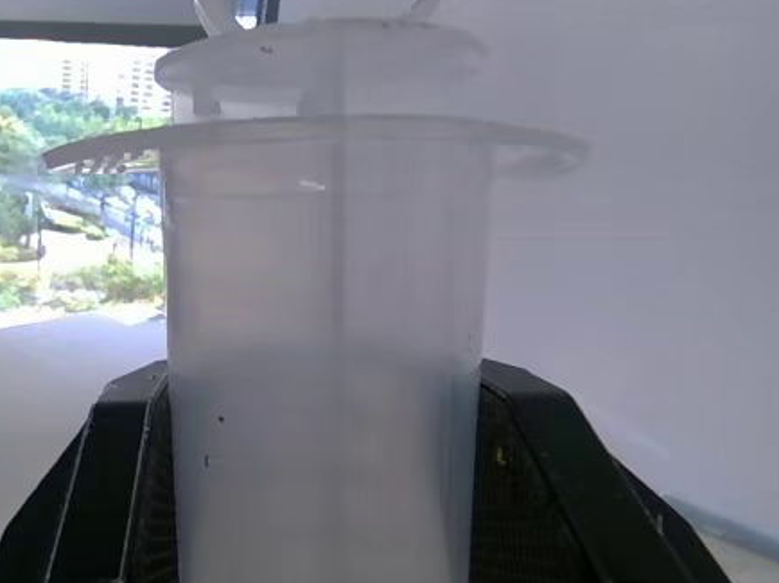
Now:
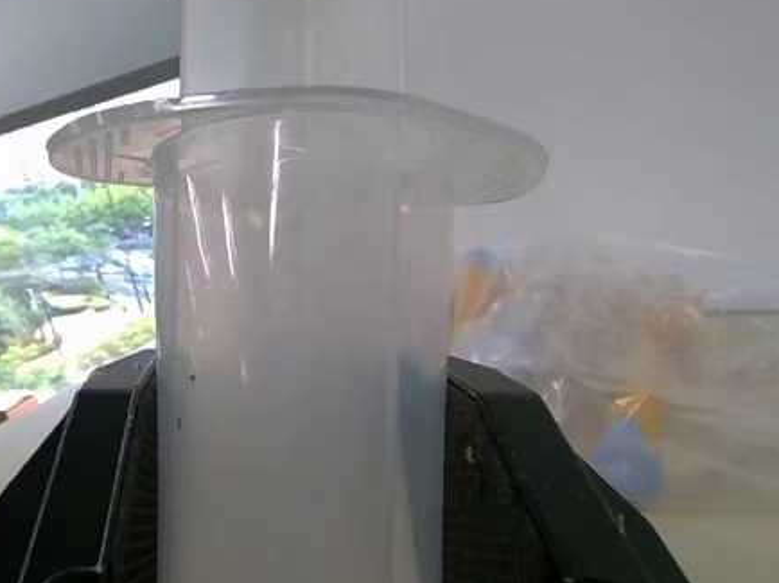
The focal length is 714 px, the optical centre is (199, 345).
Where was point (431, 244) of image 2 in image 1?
moved
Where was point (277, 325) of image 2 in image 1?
moved
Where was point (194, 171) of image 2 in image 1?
moved
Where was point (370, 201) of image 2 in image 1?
moved
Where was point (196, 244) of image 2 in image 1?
moved
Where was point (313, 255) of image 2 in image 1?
moved
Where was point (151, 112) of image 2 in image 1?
moved
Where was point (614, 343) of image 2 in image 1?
hidden
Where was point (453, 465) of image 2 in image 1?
on the gripper
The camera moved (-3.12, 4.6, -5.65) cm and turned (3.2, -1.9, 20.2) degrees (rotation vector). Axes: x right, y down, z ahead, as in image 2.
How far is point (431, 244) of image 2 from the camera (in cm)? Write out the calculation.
Same point in image 1: it moved, so can't triangulate
Depth by eye ≈ 8.0 cm
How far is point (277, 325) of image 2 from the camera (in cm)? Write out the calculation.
Same point in image 1: it moved, so can't triangulate
Depth by eye ≈ 7.8 cm
